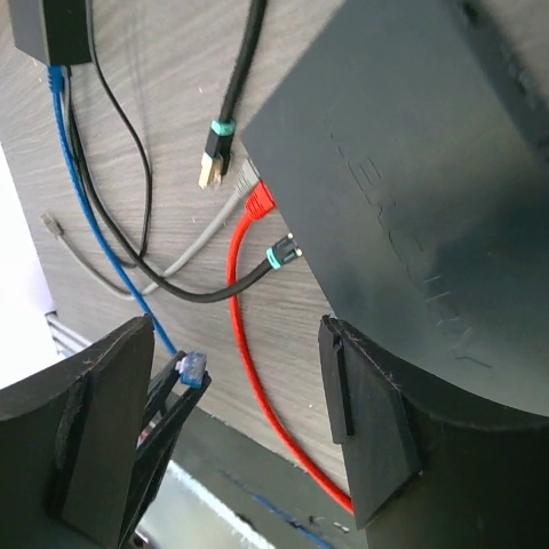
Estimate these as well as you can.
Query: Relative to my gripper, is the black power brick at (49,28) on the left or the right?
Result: Left.
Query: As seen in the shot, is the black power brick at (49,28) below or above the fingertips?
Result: Above.
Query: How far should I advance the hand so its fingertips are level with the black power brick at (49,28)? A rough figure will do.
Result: Approximately 24 cm.
